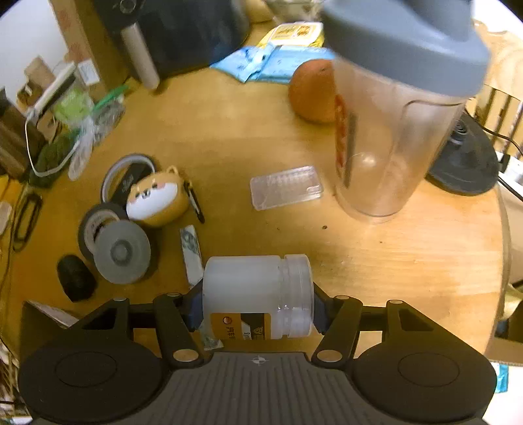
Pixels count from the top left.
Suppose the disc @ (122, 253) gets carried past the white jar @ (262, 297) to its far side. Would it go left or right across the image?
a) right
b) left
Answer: a)
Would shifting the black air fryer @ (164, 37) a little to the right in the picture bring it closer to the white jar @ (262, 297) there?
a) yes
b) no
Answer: a)
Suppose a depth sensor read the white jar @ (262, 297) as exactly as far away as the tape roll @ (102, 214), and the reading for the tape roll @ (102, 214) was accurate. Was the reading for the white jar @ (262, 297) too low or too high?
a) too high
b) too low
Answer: a)
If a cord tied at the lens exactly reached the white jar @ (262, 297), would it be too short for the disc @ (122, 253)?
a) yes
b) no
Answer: a)
